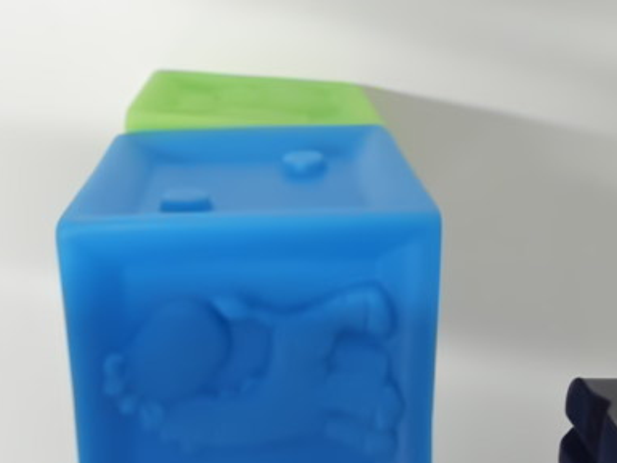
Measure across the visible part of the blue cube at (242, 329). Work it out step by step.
True size ≈ 5.2 cm
Opposite edges: (69, 336), (434, 323)
Size in pixels = sqrt((434 - 69)^2 + (336 - 323)^2) = 365 px
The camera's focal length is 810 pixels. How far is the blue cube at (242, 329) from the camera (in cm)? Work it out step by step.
Distance = focal length * true size / size in pixels = 810 * 5.2 / 365 = 11.5 cm
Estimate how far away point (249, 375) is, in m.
0.12
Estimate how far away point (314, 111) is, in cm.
18.1
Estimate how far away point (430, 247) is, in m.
0.11
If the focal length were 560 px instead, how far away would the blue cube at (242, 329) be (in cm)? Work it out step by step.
Distance = focal length * true size / size in pixels = 560 * 5.2 / 365 = 8.0 cm
